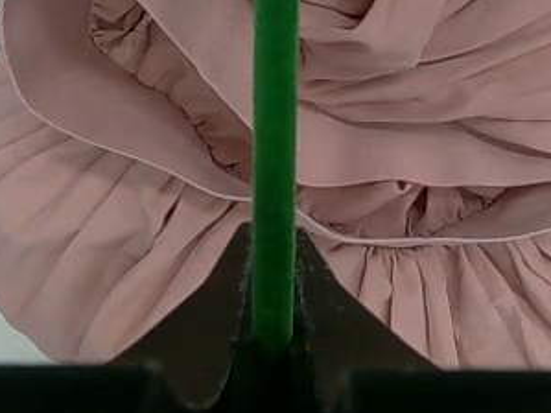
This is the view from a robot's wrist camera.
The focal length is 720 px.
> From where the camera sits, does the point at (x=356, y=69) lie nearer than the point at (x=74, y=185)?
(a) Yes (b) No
(a) Yes
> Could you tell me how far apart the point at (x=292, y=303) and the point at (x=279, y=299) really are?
0.1 inches
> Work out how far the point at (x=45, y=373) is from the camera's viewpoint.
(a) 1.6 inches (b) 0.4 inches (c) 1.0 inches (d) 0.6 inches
(a) 1.6 inches
